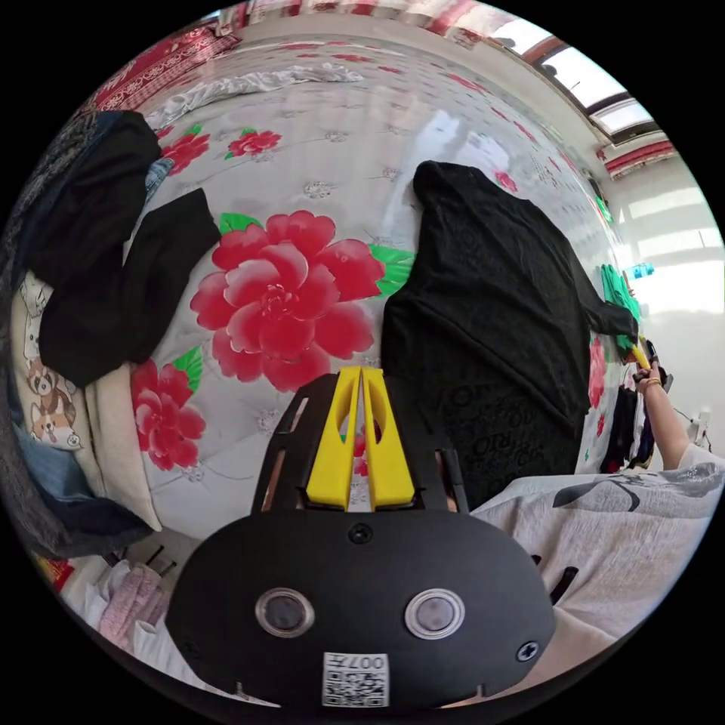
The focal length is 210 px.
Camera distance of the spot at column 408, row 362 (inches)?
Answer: 8.3 in
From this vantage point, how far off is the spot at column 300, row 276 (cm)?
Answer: 19.2 cm
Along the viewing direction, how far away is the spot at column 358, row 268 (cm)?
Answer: 20.4 cm
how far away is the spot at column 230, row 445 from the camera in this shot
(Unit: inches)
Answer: 7.1 in
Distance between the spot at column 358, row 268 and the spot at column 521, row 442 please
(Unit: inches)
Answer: 12.8 in
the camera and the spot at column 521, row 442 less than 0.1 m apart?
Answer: No
